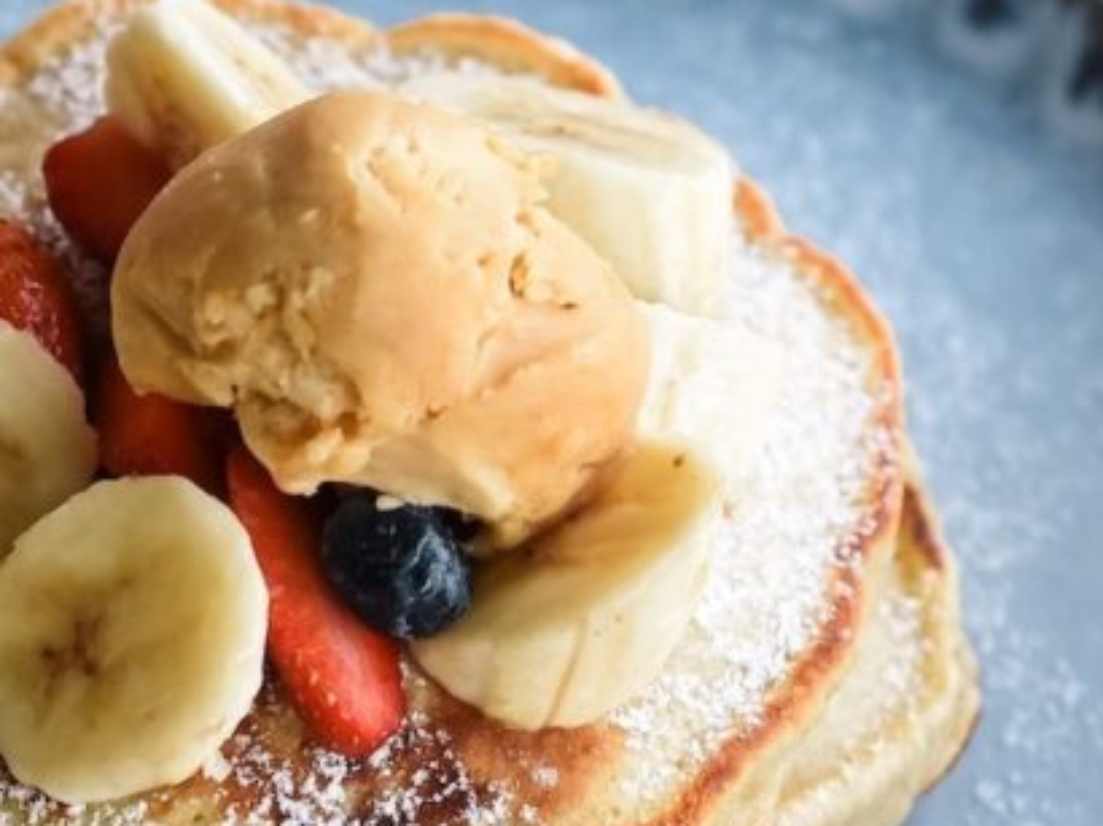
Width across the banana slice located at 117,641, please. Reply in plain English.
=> The banana slice located at 117,641 is approximately 3.4 cm in width.
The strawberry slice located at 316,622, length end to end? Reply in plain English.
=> The overall length of the strawberry slice located at 316,622 works out to 3.4 cm.
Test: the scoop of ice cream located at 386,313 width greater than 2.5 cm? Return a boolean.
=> true
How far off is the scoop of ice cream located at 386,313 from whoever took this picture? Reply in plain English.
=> As far as I can tell, the scoop of ice cream located at 386,313 is 39.6 cm from the camera.
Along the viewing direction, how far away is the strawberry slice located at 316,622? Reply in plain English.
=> The camera sees the strawberry slice located at 316,622 at a depth of 41.3 cm.
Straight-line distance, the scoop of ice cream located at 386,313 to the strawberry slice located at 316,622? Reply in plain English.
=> In the real scene, the scoop of ice cream located at 386,313 and the strawberry slice located at 316,622 are separated by 3.5 cm, point to point.
